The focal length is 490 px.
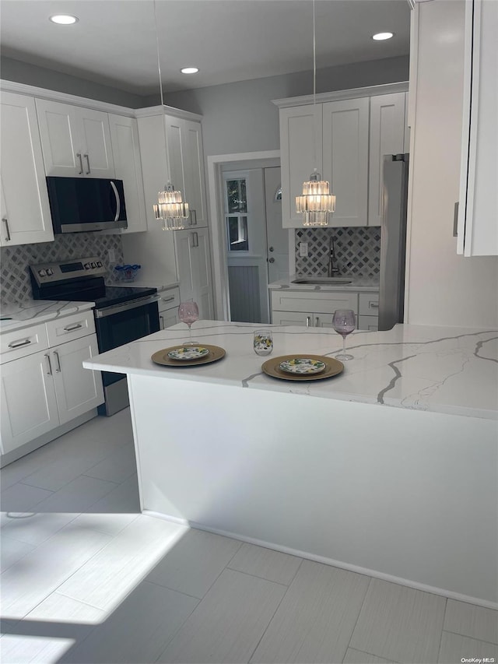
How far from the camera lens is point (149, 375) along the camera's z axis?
2.19 meters

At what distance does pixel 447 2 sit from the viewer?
2.30 m

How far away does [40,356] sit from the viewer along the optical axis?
3.31 meters

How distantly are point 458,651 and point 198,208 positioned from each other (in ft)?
14.1

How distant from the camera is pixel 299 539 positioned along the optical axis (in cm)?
220

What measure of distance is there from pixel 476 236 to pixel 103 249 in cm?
391

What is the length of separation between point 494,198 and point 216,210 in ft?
13.4

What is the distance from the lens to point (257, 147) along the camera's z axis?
190 inches

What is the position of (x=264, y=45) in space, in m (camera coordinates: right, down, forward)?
(0.12, -2.15, 3.70)

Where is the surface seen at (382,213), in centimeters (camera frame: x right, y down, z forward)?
(79, -70, 292)

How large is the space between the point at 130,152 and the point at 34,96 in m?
1.08

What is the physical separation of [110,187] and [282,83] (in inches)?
74.9

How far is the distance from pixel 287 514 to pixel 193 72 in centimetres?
382

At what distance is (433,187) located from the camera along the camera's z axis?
2.51 meters

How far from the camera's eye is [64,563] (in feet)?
7.43

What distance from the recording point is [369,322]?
165 inches

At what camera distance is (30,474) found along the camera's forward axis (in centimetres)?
308

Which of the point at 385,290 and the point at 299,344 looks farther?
the point at 385,290

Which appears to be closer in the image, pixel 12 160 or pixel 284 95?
pixel 12 160

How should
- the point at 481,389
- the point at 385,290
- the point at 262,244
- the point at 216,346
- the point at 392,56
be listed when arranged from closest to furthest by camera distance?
the point at 481,389 → the point at 216,346 → the point at 385,290 → the point at 392,56 → the point at 262,244

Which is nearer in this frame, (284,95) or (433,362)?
(433,362)

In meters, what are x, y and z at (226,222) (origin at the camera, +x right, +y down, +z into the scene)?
(-0.27, -1.33, 5.98)

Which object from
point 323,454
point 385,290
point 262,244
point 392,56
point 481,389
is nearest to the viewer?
point 481,389
